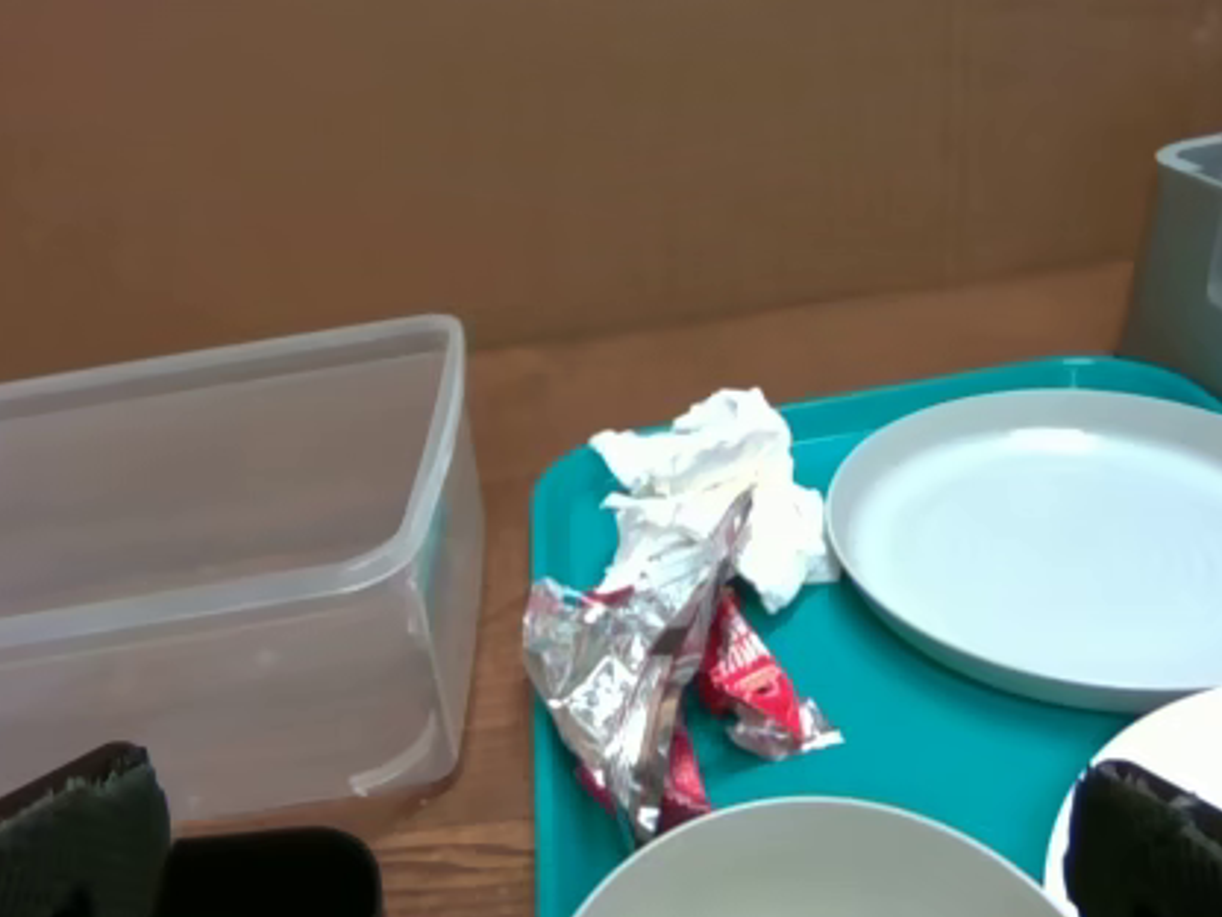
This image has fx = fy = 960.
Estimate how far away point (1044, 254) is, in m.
0.600
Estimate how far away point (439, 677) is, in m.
0.292
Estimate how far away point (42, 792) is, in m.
0.078
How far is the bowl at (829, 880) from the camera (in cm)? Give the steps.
Actual size ~ 9.6 cm
Edges: (594, 890), (1041, 890)
Size in pixels = 1041 - 594 = 447 px
Depth = focal length * actual size / size in pixels = 960 * 9.6 / 447 = 20.6 cm
